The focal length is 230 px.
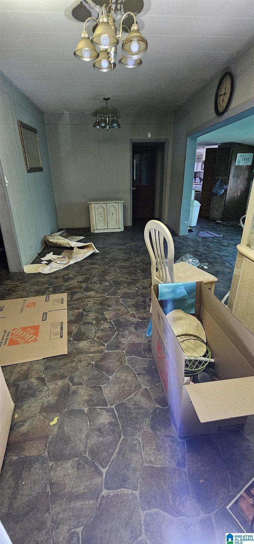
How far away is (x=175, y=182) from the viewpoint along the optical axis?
5.29 meters

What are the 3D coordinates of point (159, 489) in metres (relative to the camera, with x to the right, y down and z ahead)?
(0.15, 1.03, 1.10)

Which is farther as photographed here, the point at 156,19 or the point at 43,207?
the point at 43,207

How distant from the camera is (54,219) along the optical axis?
5508 mm

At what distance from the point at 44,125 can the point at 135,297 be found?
4.57 metres

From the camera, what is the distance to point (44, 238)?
462 centimetres

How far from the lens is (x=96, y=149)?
5402 mm

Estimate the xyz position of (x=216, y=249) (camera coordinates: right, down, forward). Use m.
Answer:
(1.64, -0.41, 4.31)

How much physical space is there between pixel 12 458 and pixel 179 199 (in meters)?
4.84

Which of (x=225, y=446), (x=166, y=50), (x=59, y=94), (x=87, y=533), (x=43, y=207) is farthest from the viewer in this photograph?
(x=43, y=207)

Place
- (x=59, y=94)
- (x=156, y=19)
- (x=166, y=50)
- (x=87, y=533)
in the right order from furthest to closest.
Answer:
(x=59, y=94)
(x=166, y=50)
(x=156, y=19)
(x=87, y=533)

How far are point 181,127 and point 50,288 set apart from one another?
164 inches

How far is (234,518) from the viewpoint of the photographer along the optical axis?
3.27ft

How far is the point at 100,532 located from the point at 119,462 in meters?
0.26

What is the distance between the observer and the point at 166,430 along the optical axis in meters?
1.34

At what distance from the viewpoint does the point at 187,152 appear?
4520 millimetres

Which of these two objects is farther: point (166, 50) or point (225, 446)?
point (166, 50)

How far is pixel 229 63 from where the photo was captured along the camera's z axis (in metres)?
2.80

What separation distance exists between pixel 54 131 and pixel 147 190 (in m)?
2.74

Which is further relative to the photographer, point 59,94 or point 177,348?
point 59,94

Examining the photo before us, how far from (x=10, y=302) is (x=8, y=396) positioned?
4.70 ft

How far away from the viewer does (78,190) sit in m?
5.69

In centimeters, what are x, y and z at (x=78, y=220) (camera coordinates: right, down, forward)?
(-123, -131, 593)
